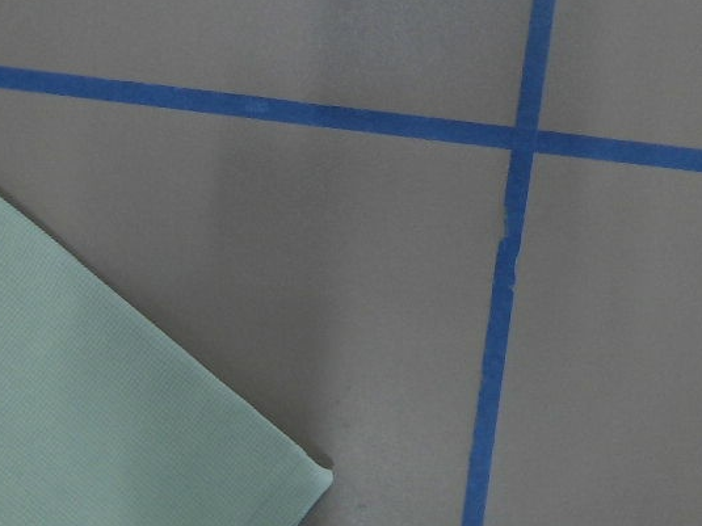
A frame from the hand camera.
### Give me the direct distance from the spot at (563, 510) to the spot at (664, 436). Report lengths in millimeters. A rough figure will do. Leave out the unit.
57

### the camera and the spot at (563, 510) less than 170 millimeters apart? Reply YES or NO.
NO

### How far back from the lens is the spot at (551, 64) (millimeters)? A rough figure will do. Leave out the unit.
268

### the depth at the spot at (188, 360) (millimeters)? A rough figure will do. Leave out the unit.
280

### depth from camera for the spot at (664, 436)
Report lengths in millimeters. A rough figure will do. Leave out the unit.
279

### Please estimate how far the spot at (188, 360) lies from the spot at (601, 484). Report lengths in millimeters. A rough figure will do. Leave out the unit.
197

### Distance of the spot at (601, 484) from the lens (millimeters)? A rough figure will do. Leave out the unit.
281

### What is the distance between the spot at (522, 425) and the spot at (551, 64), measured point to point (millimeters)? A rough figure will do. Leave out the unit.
163

